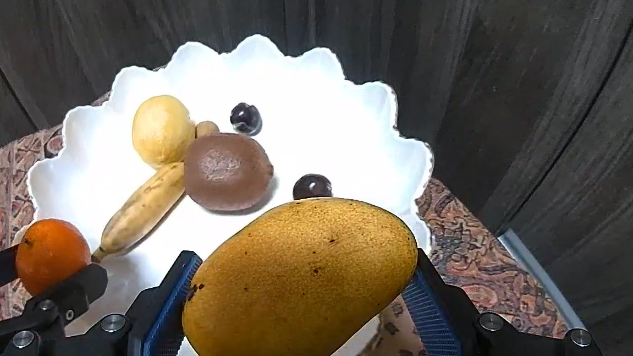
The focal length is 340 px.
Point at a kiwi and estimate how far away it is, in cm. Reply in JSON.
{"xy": [227, 172], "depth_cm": 22.3}
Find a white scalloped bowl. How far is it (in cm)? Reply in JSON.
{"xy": [340, 92], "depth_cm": 26.2}
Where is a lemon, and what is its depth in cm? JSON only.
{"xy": [161, 130], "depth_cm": 24.6}
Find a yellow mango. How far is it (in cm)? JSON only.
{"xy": [301, 285], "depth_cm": 8.5}
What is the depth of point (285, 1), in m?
0.448
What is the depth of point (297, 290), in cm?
8.5
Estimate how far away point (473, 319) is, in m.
0.074
